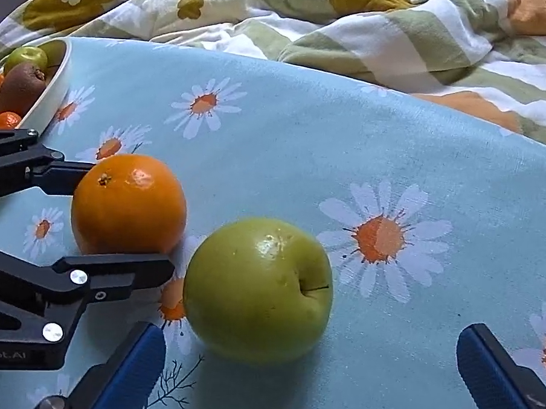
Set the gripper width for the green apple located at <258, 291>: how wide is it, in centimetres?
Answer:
Looks like 5.2 cm.
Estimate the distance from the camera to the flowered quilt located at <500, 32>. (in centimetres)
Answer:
49.6 cm, roughly.
